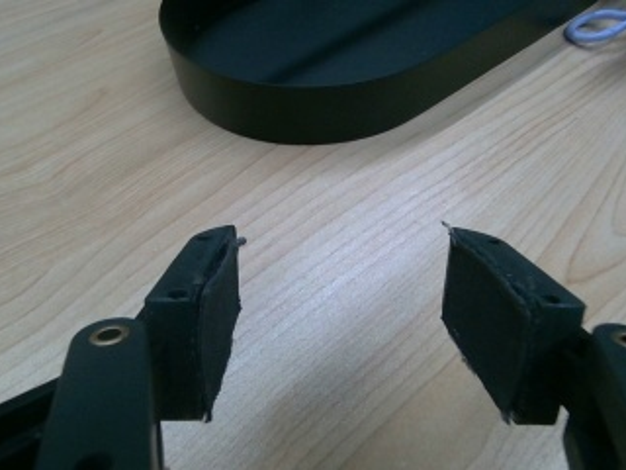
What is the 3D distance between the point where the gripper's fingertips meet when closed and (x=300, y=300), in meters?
0.039

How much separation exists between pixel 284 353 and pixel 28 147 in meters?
0.162

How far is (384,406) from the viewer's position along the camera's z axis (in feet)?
0.416

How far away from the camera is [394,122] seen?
195mm

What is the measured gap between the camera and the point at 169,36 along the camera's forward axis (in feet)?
0.661

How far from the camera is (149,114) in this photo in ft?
0.688

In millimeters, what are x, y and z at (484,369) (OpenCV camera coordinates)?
(34, 27, 85)

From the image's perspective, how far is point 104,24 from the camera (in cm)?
26.4

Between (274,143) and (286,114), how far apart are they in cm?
1.8

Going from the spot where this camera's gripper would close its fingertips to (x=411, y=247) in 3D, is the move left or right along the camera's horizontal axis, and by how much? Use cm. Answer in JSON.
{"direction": "right", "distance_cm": 3.0}

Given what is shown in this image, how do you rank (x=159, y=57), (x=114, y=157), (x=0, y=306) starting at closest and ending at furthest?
(x=0, y=306)
(x=114, y=157)
(x=159, y=57)

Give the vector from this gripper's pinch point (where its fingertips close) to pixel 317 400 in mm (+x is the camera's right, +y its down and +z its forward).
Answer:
(-5, 43, 15)

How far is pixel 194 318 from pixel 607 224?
0.160 m

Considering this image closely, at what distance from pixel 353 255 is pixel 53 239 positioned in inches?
4.68

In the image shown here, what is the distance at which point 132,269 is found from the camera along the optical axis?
0.157 meters

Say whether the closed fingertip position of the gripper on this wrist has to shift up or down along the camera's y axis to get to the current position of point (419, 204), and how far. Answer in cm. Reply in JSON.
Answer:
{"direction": "up", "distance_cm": 2.0}

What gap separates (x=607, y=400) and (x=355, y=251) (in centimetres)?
10.4

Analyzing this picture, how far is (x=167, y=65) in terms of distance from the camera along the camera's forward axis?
234 mm

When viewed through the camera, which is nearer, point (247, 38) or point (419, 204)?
point (419, 204)

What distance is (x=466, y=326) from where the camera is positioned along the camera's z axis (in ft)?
0.299

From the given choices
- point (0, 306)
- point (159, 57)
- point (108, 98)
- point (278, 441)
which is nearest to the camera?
point (278, 441)

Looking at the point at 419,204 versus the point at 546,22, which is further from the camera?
the point at 546,22

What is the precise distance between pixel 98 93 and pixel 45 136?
37mm

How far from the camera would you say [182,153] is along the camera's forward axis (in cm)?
19.2

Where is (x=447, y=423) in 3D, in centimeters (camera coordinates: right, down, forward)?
(3.9, 5.5, 12.3)

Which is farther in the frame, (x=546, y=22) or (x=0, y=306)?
(x=546, y=22)

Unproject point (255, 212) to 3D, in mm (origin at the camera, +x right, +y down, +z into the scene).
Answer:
(-23, -9, 171)
